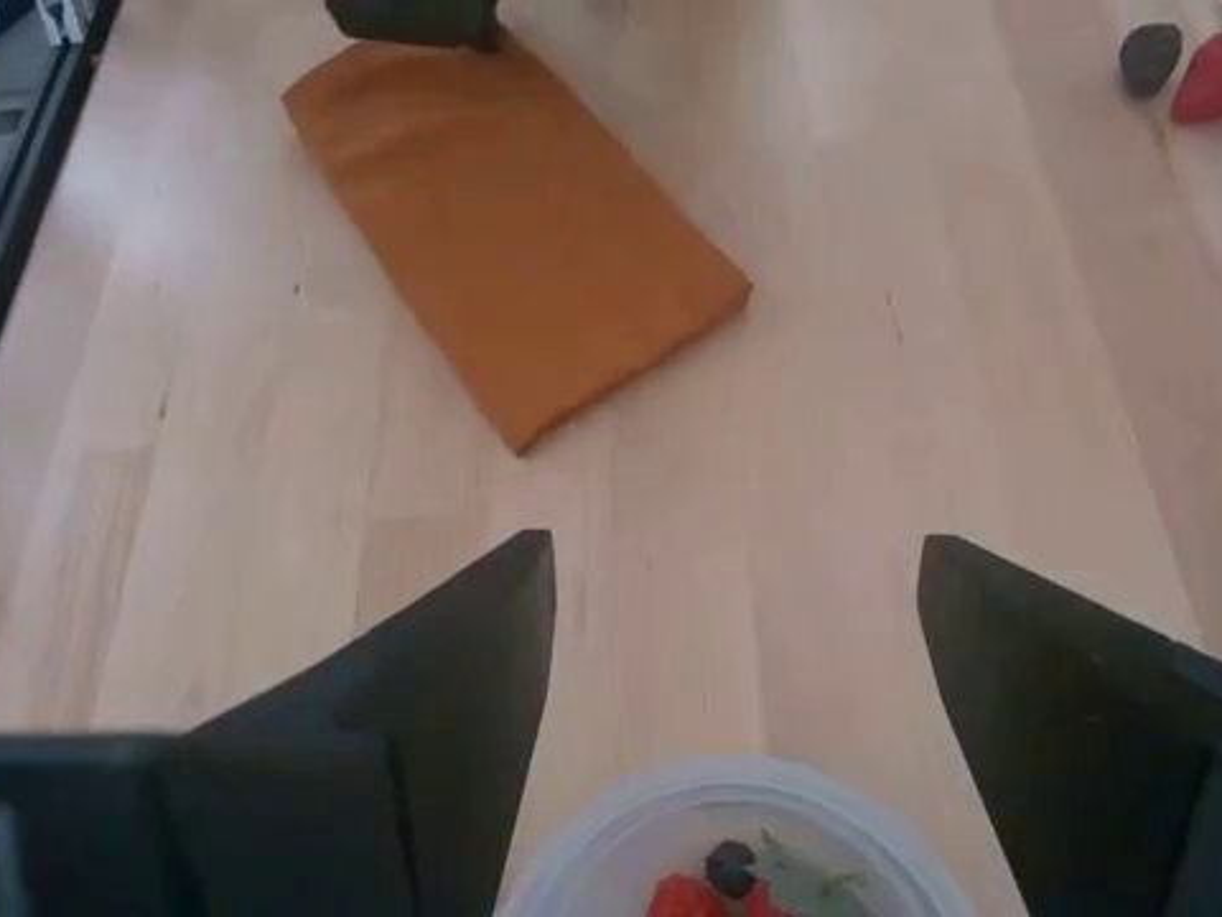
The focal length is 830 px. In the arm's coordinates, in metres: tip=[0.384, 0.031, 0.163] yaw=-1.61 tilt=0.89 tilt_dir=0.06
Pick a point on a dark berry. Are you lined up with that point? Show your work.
Dark berry: at (729, 862)
Going straight down, the gripper lands at: (761, 787)
Error right in the picture ≈ -0.010 m
Error up in the picture ≈ -0.021 m
Picture right, in the arm's axes = (cos(yaw), sin(yaw)) = (cos(-1.61), sin(-1.61)) = (-0.039, -0.999)
Picture up, in the arm's axes = (-sin(yaw), cos(yaw)) = (0.999, -0.039)
Move = error right × picture right + error up × picture up = -0.010 × (-0.039, -0.999) + (-0.021) × (0.999, -0.039) = (-0.021, 0.011) m
Target = tip + move = (0.384, 0.031) + (-0.021, 0.011) = (0.363, 0.042) m
Distance to move = √((-0.021)² + 0.011²) = 0.024 m
Lined up (within 0.02 m)? 0.024 ≥ 0.02, so no
